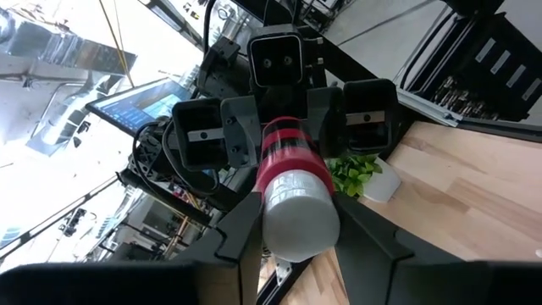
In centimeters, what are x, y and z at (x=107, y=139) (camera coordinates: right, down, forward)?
(-262.1, -25.0, 429.2)

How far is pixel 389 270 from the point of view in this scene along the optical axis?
62mm

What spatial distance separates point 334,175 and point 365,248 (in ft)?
1.22

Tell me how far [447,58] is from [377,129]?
1.306 ft

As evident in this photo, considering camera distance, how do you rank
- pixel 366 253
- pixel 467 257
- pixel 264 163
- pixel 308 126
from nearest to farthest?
pixel 366 253, pixel 264 163, pixel 308 126, pixel 467 257

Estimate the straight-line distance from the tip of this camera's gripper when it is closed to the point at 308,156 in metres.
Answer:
0.02

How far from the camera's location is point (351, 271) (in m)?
0.08

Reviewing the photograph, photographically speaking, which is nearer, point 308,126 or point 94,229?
point 308,126

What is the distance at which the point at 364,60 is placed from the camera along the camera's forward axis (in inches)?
136.80

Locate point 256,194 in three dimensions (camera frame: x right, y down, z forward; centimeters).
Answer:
(-0.6, 1.4, 10.2)

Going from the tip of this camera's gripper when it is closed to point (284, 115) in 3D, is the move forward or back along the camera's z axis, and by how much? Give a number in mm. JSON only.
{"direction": "forward", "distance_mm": 122}

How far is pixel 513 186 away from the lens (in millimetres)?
299

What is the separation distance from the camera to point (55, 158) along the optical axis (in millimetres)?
3765

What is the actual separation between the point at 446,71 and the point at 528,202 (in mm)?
321

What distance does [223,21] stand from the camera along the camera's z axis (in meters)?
5.03

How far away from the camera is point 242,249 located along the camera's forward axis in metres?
0.06

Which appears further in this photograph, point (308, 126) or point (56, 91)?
point (56, 91)

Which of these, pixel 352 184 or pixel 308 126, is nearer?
pixel 308 126

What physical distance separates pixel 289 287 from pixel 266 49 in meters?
0.52

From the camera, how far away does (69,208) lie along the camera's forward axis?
4.17m

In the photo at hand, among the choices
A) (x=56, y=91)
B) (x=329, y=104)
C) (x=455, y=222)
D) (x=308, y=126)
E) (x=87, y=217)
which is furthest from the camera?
(x=87, y=217)

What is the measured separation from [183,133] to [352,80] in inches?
14.84

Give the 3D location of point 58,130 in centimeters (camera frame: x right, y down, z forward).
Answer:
(-290.1, -32.7, 365.4)

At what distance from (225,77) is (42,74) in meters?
4.02

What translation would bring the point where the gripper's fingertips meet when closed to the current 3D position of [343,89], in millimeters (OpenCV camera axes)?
(47, -73, 114)

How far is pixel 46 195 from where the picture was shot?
150.13 inches

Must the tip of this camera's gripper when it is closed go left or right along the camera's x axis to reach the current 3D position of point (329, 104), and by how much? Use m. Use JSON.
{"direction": "right", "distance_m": 0.032}
